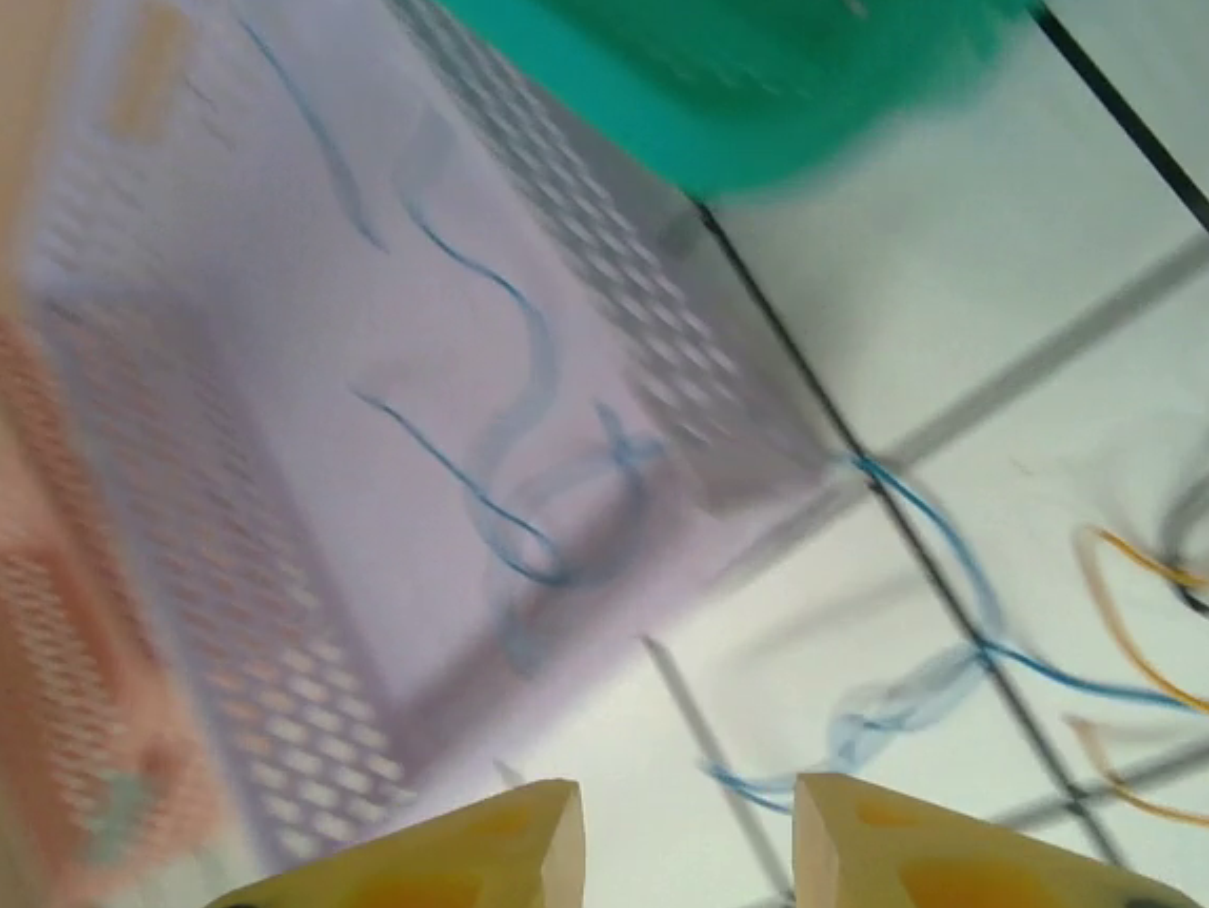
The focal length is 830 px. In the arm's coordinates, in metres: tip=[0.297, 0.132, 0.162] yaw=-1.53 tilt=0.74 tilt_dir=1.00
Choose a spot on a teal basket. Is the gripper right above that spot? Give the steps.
Teal basket: at (734, 93)
Going straight down, the gripper lands at: (1035, 606)
Offset right in the image ≈ -0.029 m
Offset up in the image ≈ 0.105 m
Image right, in the arm's axes = (cos(yaw), sin(yaw)) = (cos(-1.53), sin(-1.53)) = (0.041, -0.999)
Image up, in the arm's axes = (-sin(yaw), cos(yaw)) = (0.999, 0.041)
Move = offset right * image right + offset up * image up = -0.029 * (0.041, -0.999) + 0.105 * (0.999, 0.041) = (0.104, 0.033) m
Goal = tip + move = (0.297, 0.132) + (0.104, 0.033) = (0.401, 0.165) m
Length of the move = sqrt(0.104^2 + 0.033^2) = 0.109 m
Lined up (within 0.02 m)? 0.109 >= 0.02, so no
